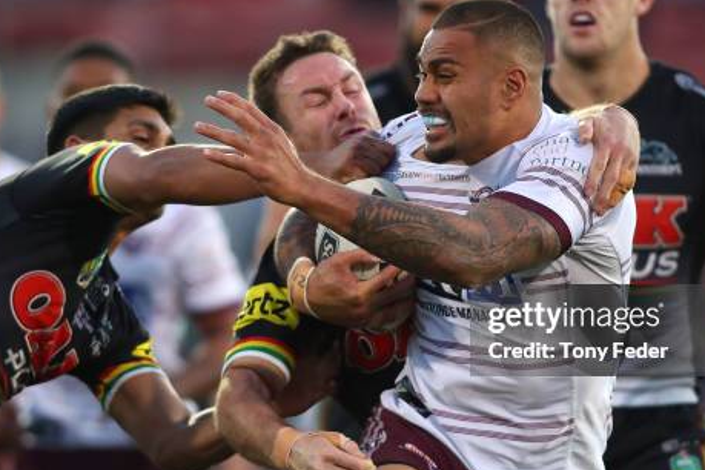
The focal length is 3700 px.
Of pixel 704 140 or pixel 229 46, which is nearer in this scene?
pixel 704 140

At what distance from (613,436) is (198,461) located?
200cm

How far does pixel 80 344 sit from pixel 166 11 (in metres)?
26.5

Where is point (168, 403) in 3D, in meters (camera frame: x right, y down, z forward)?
(-0.64, 0.58, 12.77)

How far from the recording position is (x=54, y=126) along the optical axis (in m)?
12.6

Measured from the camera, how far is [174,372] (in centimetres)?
1762

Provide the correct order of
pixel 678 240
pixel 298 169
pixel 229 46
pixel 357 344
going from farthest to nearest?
pixel 229 46 > pixel 678 240 > pixel 357 344 > pixel 298 169

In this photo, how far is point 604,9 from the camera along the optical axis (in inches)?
565

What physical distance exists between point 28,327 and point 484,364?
1.59m

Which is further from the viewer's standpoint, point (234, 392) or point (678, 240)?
point (678, 240)

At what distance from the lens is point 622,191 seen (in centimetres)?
1074

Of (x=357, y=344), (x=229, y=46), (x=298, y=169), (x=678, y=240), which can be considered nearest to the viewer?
(x=298, y=169)

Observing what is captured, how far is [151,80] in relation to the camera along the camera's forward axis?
37453 mm

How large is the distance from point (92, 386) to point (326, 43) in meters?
1.44

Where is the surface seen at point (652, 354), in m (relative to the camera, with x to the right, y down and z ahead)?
(1.10, 0.44, 13.59)

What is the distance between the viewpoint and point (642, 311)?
43.9ft

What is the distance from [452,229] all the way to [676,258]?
3976mm

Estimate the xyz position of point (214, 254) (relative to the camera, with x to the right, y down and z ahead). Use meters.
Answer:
(-0.66, 0.09, 17.60)

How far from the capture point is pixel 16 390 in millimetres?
11855

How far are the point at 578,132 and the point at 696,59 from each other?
24614 millimetres

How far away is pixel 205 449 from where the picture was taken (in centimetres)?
1233

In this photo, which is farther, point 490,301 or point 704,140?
point 704,140

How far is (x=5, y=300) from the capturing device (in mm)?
11299
